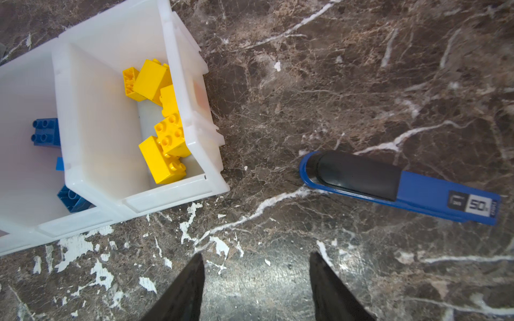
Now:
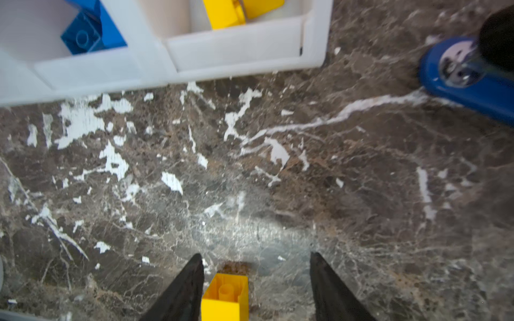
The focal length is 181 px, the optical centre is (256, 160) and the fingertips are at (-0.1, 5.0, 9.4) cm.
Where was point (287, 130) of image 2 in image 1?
[224, 228]
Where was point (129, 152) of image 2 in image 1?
[113, 265]
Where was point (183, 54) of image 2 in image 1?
[137, 203]
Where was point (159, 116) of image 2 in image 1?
[133, 233]
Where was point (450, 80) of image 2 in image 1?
[312, 180]
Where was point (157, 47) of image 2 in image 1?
[118, 206]
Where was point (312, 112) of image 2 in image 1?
[238, 212]
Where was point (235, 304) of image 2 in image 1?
out of view
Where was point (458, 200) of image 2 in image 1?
[350, 260]
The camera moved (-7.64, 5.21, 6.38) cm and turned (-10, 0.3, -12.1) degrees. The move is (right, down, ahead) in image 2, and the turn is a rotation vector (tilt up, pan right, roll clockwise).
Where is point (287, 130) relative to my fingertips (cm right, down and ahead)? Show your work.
Same point in image 1: (224, 228)
Lens distortion: small
With the camera's turn undone = (224, 228) rotated by (10, -0.3, 12.1) degrees = (215, 186)
Parallax in x = 215 - 287 = -72 px
Pixels from centre = 215 - 256 = -41 px
Depth = (focal length · move right - pixels from centre · move ahead) / parallax = (181 · (-7.64) - (-41) · 6.38) / (-72) = (-1382.84 - (-261.58)) / (-72) = -1121.26 / (-72) = 15.6 cm
Right of the camera ≈ 2.7 cm
Down from the camera ≈ -2.4 cm
Offset = (right, down, depth) - fingertips = (2.7, -2.4, 15.6) - (-0.1, 5.0, 9.4) = (2.8, -7.4, 6.2) cm
If I closed now, would that point be between the fingertips? no
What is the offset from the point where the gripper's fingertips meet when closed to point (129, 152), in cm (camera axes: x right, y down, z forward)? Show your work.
Same point in image 1: (113, 265)
Lens distortion: small, but non-square pixels can throw off triangulation
Depth ≈ 18.5 cm
Right of the camera = (x - centre x) · depth / focal length = (129 - 256) · 18.5 / 181 = -13.0 cm
Down from the camera = (y - centre y) · depth / focal length = (152 - 160) · 18.5 / 181 = -0.8 cm
Offset = (right, down, depth) - fingertips = (-13.0, -0.8, 18.5) - (-0.1, 5.0, 9.4) = (-12.9, -5.8, 9.1) cm
If I closed now, would that point be between the fingertips? no
